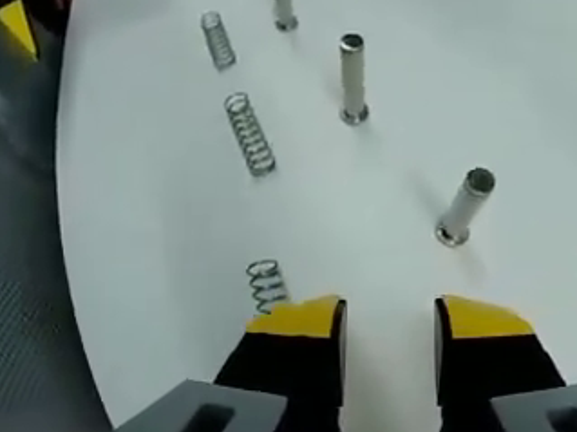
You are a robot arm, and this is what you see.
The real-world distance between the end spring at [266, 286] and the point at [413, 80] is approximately 151 mm.
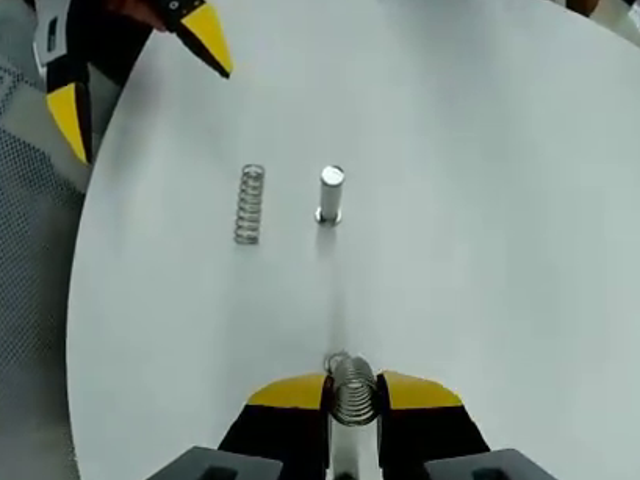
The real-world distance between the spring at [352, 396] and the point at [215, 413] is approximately 112 mm.
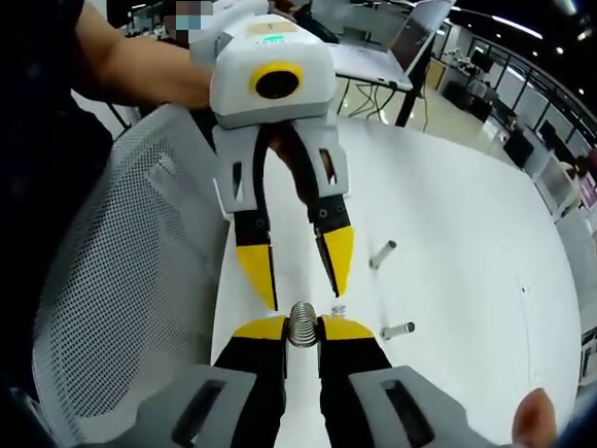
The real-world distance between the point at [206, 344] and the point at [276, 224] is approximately 202 mm.
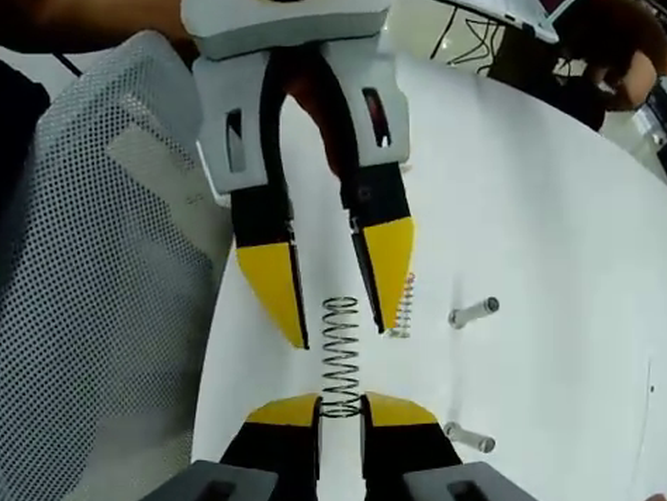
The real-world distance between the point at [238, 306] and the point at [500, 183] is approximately 300 mm.
